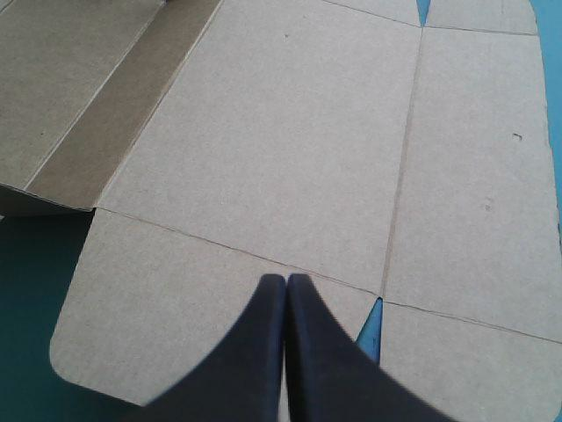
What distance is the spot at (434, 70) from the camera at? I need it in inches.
About 14.8in from the camera.

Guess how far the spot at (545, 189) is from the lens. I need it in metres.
Somewhere near 0.296m.

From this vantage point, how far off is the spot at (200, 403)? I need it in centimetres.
That's 6.2cm.

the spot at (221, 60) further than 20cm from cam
yes

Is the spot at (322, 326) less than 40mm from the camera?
no

